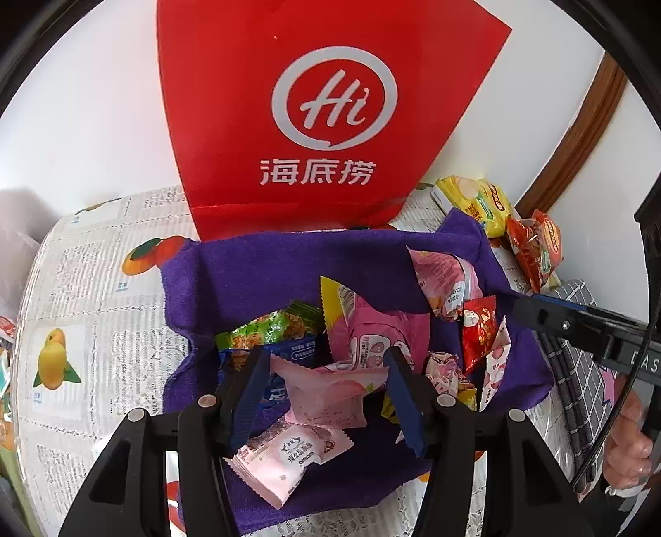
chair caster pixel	Can't see any chair caster.
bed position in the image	Not visible.
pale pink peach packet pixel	(326, 397)
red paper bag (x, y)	(322, 116)
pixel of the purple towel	(264, 264)
